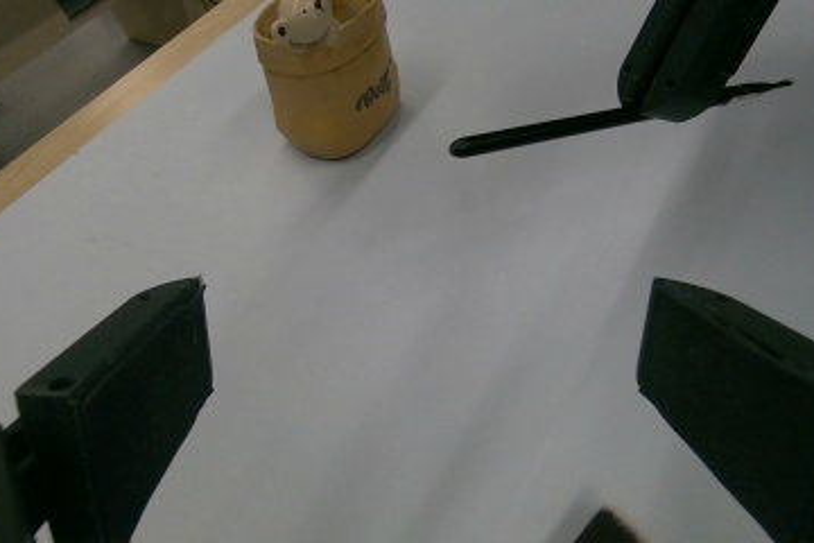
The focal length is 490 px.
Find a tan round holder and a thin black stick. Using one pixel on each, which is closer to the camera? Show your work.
Tan round holder: pixel (328, 80), depth ≈ 27.0 cm
Thin black stick: pixel (539, 130), depth ≈ 14.7 cm
Comparison: 14.7 < 27.0
Closer to the camera: thin black stick
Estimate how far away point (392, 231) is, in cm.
27.0
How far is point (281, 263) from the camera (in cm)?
27.4
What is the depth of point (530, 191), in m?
0.27
